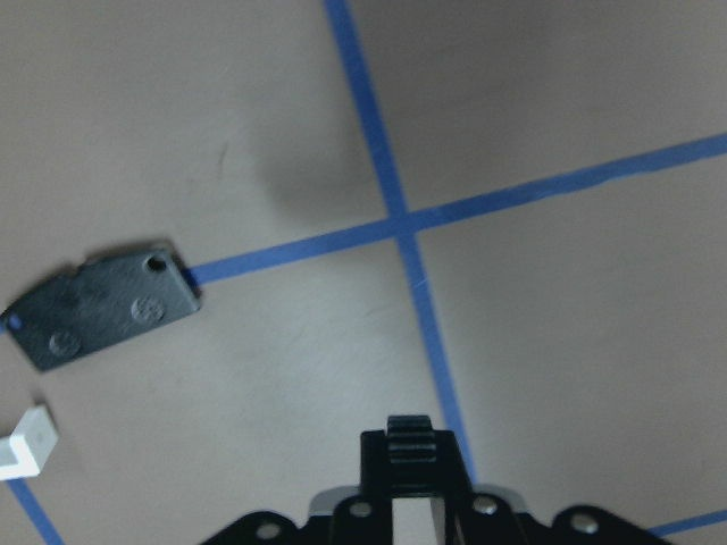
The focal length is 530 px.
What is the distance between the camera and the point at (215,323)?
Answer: 25.6 centimetres.
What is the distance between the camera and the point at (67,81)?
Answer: 21.2 centimetres.
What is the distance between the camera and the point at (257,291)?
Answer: 25.1 centimetres.
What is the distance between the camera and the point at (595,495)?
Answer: 31.7 centimetres.
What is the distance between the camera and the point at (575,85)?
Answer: 23.0 centimetres.
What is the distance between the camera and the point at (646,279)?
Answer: 26.7 centimetres.
